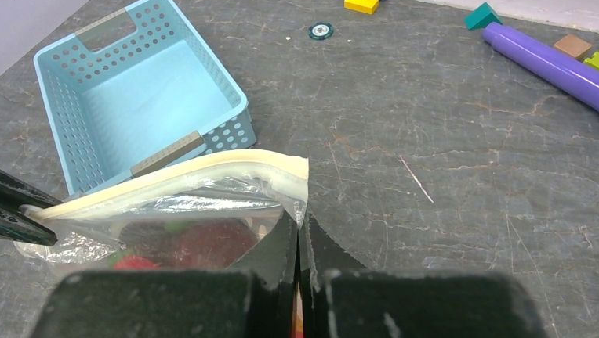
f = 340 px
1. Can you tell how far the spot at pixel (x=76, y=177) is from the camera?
I'd say 36.8 cm.
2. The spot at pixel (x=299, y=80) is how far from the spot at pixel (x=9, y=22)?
The distance is about 60.1 cm.
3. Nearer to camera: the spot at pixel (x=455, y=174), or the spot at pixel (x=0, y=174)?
The spot at pixel (x=0, y=174), it seems.
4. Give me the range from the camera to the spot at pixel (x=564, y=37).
That's 42.3 cm.
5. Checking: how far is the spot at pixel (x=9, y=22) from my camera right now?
Close to 65.5 cm.
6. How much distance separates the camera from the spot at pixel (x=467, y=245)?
34.3 cm or so.
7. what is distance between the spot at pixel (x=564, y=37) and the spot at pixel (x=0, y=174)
It comes to 57.3 cm.
